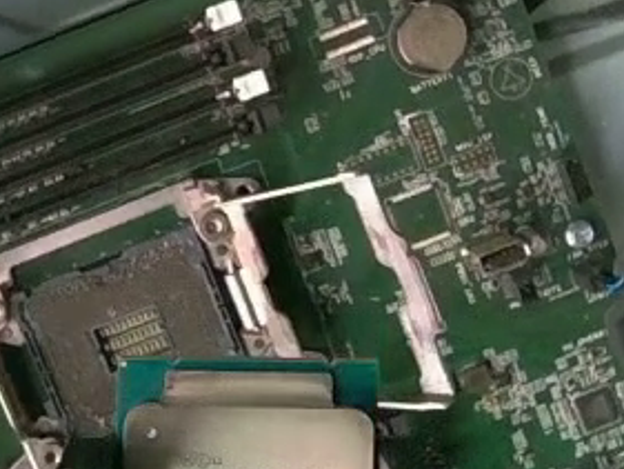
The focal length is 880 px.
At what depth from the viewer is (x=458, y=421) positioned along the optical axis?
0.28 m

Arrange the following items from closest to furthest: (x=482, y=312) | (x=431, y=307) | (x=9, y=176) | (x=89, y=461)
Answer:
(x=89, y=461)
(x=431, y=307)
(x=9, y=176)
(x=482, y=312)

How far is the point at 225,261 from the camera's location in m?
0.26

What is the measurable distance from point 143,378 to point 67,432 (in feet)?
0.41

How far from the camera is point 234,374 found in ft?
0.50

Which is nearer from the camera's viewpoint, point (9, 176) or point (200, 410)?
point (200, 410)

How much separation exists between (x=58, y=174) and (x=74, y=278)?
0.102 feet

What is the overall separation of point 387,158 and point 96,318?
0.323ft

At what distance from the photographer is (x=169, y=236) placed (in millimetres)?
257

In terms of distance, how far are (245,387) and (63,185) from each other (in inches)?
4.90

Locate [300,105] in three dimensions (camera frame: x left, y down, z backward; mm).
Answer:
(4, -38, -260)

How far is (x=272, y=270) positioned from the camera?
267mm

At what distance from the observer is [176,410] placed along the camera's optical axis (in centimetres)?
14.7

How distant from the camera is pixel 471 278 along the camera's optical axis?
0.28m

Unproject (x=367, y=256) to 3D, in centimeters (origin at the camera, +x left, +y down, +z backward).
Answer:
(-1.6, 0.6, -27.0)

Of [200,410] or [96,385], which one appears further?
[96,385]

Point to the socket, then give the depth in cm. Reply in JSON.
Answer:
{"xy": [114, 336], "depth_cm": 26.1}

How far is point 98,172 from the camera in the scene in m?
0.25
